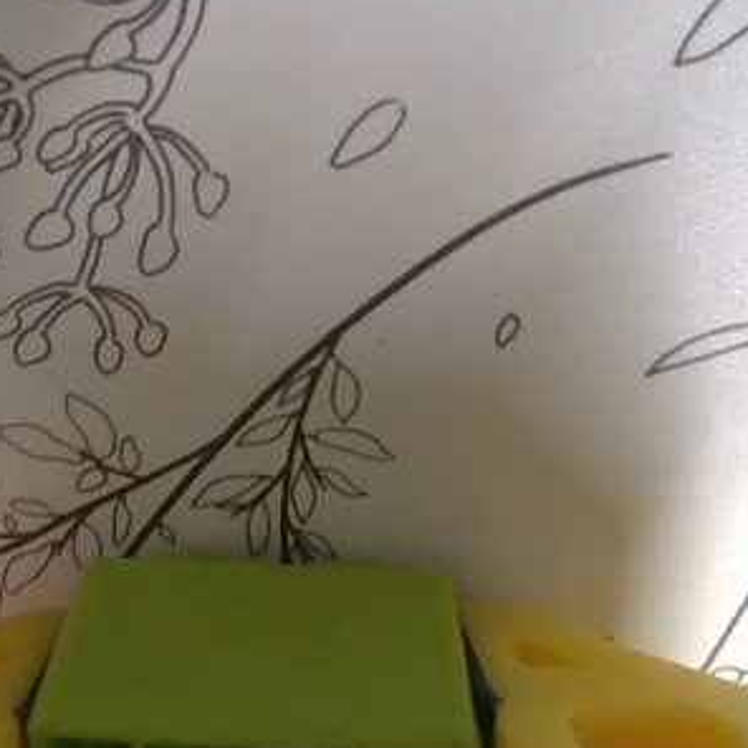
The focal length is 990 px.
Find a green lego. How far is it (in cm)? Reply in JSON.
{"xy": [256, 729], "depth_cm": 7.1}
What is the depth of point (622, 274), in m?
0.076
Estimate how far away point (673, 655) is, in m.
0.089
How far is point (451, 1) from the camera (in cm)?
7.0
